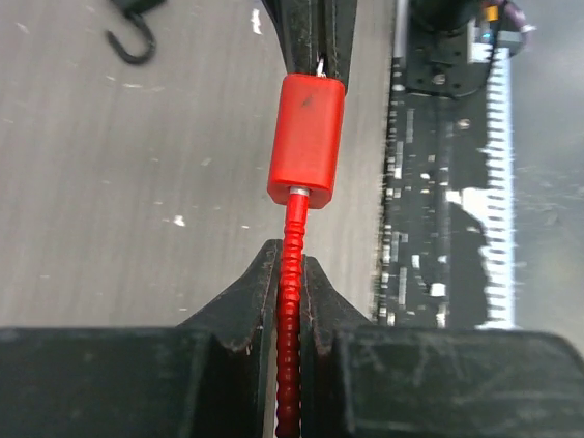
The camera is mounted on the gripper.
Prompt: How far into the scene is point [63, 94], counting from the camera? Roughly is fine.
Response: Point [63, 94] sits about 41cm away.

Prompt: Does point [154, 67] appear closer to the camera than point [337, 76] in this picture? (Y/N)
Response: N

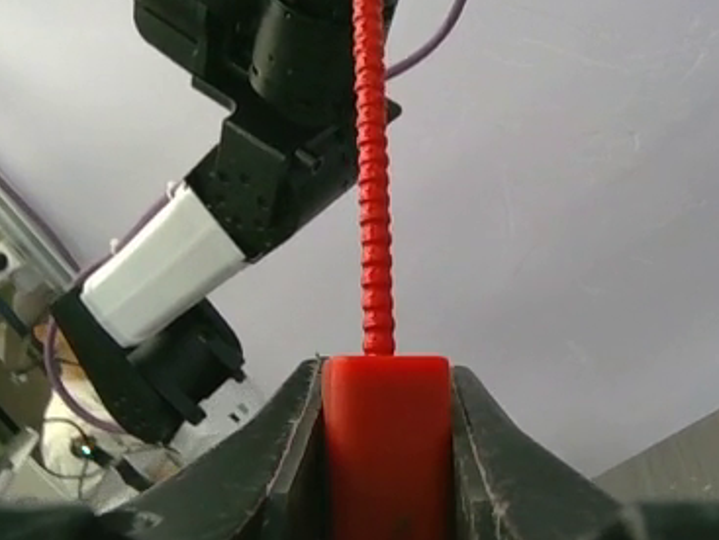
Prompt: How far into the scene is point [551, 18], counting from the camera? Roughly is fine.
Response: Point [551, 18] sits about 72cm away.

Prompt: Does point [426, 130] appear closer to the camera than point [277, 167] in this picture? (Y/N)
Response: N

